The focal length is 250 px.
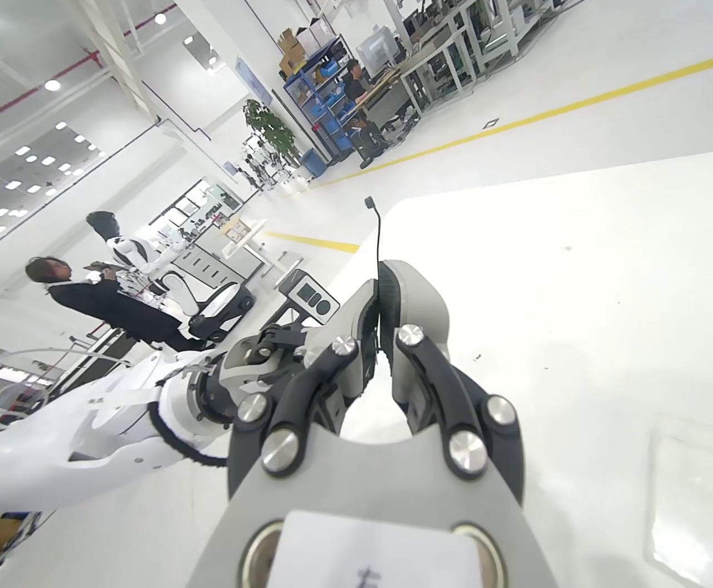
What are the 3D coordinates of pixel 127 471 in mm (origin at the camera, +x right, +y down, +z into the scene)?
(-227, 179, 224)

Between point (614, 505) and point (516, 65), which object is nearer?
point (614, 505)

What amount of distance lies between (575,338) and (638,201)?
228 mm

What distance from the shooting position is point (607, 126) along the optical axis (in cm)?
146.0

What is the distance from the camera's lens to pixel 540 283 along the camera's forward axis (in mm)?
351

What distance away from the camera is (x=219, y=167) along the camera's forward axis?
5.590 m

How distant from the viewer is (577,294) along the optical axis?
0.314 meters

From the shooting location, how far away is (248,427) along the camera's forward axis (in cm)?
6.3

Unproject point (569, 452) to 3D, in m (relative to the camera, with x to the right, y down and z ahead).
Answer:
(0.179, 0.167, 0.233)

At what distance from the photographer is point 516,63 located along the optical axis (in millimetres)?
2878

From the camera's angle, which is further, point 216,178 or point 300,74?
point 216,178

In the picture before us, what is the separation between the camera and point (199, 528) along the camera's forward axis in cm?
130.6

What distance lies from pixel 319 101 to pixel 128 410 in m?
4.801

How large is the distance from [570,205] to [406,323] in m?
0.458

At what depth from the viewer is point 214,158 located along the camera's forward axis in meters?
5.514

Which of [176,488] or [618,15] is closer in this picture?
[176,488]

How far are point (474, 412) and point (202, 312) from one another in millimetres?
3219
